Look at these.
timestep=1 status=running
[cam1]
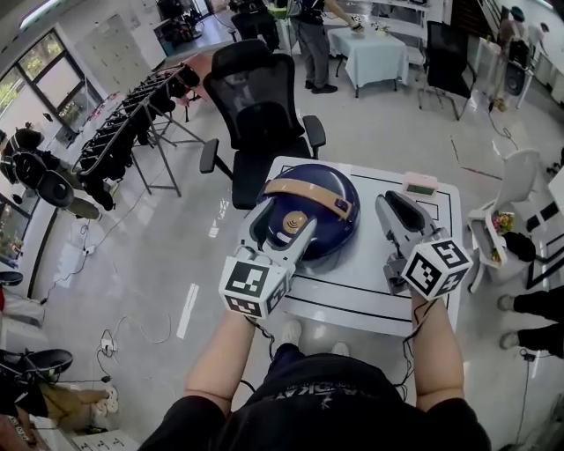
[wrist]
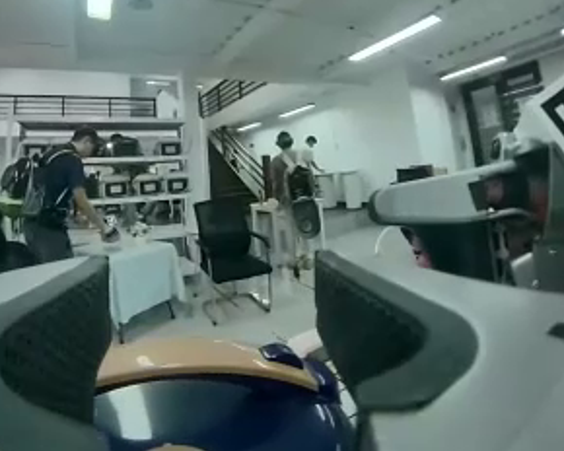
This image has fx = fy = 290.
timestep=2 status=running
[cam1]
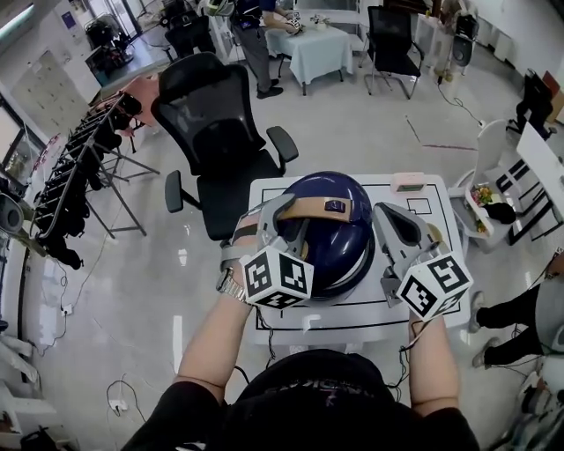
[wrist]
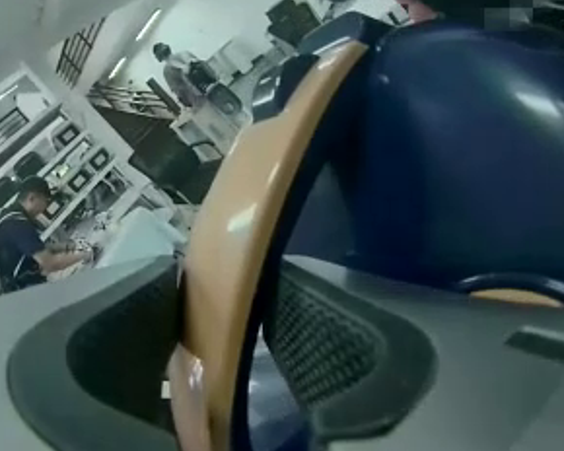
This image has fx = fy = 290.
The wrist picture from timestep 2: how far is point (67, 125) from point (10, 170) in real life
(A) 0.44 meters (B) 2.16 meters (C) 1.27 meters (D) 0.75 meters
D

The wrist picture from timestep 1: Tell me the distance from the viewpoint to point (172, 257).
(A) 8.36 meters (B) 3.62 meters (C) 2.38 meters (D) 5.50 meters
C

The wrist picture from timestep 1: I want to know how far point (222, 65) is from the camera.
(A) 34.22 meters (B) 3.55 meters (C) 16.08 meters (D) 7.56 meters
B

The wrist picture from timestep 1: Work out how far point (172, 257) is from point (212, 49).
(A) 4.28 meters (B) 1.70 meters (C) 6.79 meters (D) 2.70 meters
D

